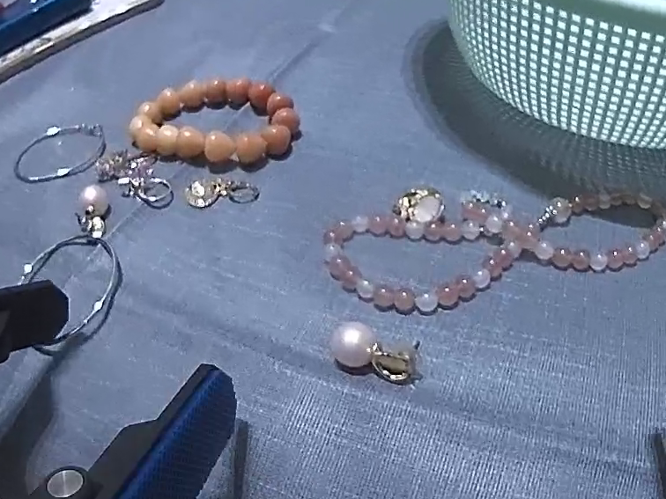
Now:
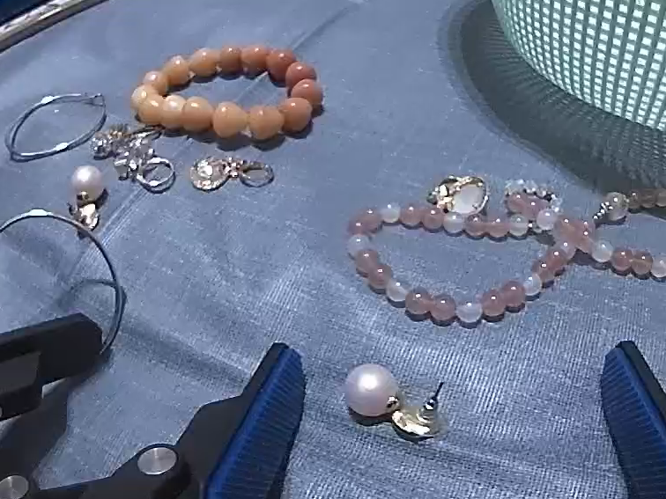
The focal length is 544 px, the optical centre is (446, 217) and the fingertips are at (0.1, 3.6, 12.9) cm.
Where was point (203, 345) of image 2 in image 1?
[197, 334]
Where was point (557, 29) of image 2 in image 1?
[512, 58]
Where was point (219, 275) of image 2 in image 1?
[213, 277]
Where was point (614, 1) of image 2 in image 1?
[564, 33]
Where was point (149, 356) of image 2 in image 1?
[152, 346]
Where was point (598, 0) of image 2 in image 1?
[550, 33]
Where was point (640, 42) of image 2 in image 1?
[590, 68]
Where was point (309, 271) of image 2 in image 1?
[290, 273]
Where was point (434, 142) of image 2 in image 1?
[399, 158]
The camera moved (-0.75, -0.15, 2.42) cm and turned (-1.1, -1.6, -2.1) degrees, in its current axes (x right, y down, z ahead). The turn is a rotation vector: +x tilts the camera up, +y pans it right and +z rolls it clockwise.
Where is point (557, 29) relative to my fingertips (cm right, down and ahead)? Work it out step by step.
Same point in image 1: (512, 58)
Lens distortion: too large to triangulate
Estimated depth ≈ 17.6 cm
Right of the camera ≈ 3.8 cm
Down from the camera ≈ -6.5 cm
From the fingertips = (right, down, depth) - fingertips = (3.8, -6.5, 17.6) - (0.1, 3.6, 12.9) = (3.7, -10.1, 4.7) cm
Is that point where the fingertips would close? no
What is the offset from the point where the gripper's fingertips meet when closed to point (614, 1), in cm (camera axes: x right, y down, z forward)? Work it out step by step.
Same point in image 1: (564, 33)
Lens distortion: too large to triangulate
Estimated depth ≈ 14.4 cm
Right of the camera ≈ 4.9 cm
Down from the camera ≈ -6.3 cm
From the fingertips = (right, down, depth) - fingertips = (4.9, -6.3, 14.4) - (0.1, 3.6, 12.9) = (4.8, -9.9, 1.5) cm
Is that point where the fingertips would close? no
